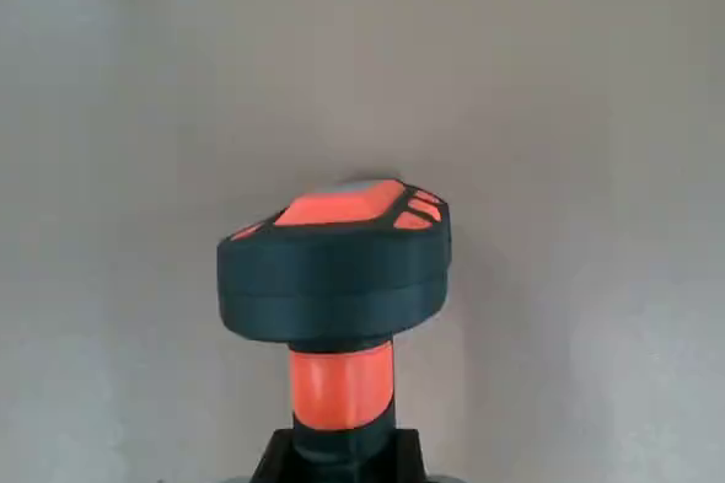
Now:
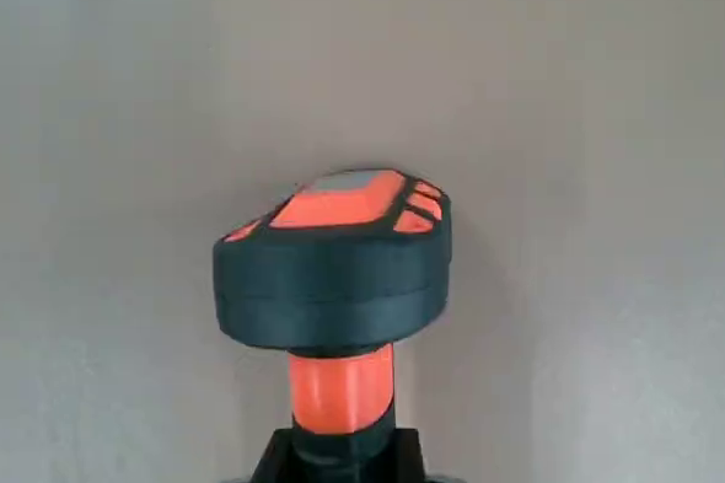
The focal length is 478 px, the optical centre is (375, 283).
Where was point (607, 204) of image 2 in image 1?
[612, 197]
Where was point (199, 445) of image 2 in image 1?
[249, 422]
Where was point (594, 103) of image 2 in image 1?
[598, 106]
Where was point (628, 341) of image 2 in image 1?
[632, 320]
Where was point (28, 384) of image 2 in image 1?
[96, 371]
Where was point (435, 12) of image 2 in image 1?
[452, 28]
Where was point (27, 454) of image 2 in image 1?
[97, 433]
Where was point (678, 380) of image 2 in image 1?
[678, 354]
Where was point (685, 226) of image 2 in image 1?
[682, 216]
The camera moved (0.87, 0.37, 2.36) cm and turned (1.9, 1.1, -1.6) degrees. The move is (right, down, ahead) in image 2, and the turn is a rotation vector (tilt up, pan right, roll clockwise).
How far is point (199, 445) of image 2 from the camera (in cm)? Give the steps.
Match in image 1: (249, 422)
Lens distortion: small
With the camera's turn undone = (249, 422) rotated by (-1.9, -1.1, 1.6) degrees = (234, 436)
Shift in x = 234 − 199 = 35 px
Pixels from centre = 234 − 375 = -141 px
Depth = (focal length × move right − pixels from centre × move ahead) / shift = (478 × 0.87 − (-141) × 2.36) / 35 = (415.86 − (-332.76)) / 35 = 748.62 / 35 = 21.4 cm
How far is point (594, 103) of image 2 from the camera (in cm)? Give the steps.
Match in image 1: (598, 106)
Lens distortion: small
With the camera's turn undone = (598, 106) rotated by (-1.9, -1.1, 1.6) degrees = (589, 131)
Shift in y = 131 − 103 = 28 px
Pixels from centre = 131 − 283 = -152 px
Depth = (focal length × move down − pixels from centre × move ahead) / shift = (478 × 0.37 − (-152) × 2.36) / 28 = (176.86 − (-358.72)) / 28 = 535.58 / 28 = 19.1 cm
